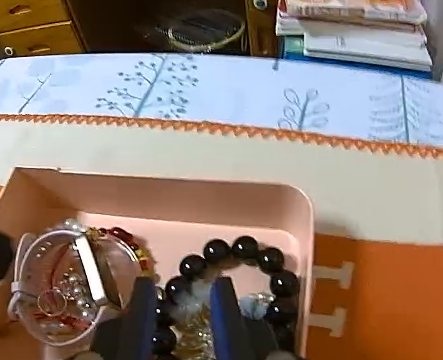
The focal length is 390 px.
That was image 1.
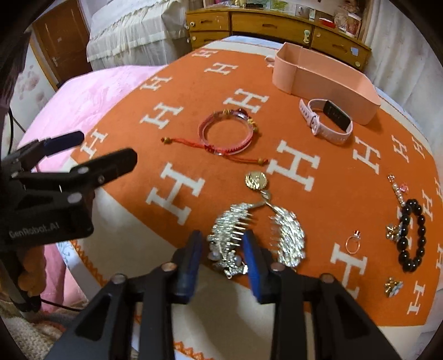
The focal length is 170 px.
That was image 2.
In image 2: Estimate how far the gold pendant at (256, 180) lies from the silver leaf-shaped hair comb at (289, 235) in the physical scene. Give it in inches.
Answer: 2.2 inches
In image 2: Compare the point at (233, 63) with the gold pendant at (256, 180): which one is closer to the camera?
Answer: The gold pendant at (256, 180)
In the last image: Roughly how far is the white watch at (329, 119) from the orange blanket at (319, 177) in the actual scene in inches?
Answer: 4.1 inches
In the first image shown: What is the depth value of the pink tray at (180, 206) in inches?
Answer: 8.5 inches
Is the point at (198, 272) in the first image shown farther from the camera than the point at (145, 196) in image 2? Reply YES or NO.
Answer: YES
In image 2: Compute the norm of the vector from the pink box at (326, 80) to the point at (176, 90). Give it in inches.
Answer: 8.6 inches
